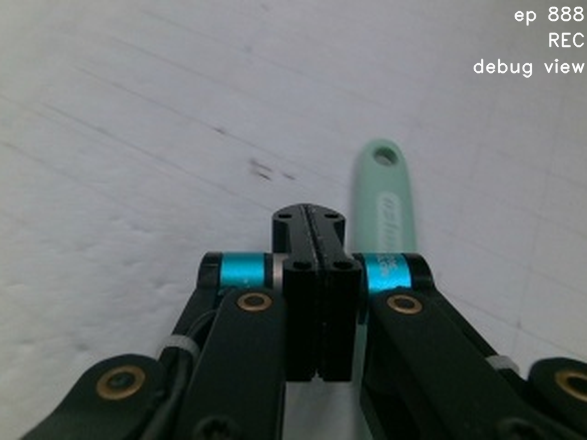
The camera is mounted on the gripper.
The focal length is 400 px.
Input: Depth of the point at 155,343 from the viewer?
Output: It's about 10.4 cm away.
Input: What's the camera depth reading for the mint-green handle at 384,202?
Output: Maybe 12.9 cm.
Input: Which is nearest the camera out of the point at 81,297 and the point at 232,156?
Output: The point at 81,297 is closer to the camera.
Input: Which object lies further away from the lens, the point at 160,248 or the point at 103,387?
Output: The point at 160,248, it's more distant.
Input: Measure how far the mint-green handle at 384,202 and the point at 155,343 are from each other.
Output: Best guess: 8.0 cm.
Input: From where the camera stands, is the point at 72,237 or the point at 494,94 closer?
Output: The closer one is the point at 72,237.
